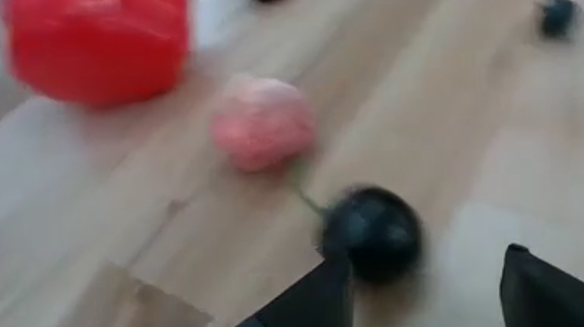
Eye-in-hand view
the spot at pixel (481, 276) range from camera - 119 millimeters
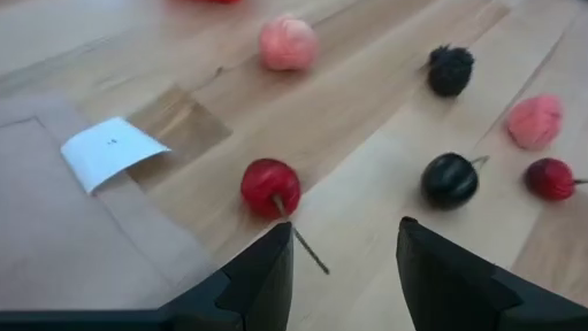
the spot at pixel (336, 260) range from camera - 153 millimeters
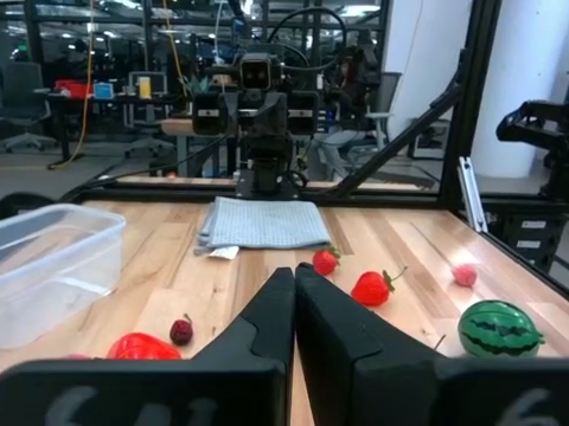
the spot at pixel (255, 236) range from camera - 609 millimeters
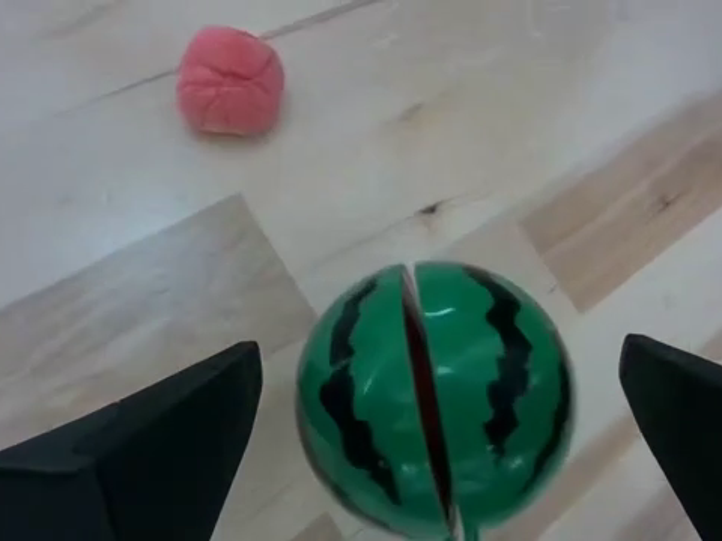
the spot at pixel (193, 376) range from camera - 88 millimeters
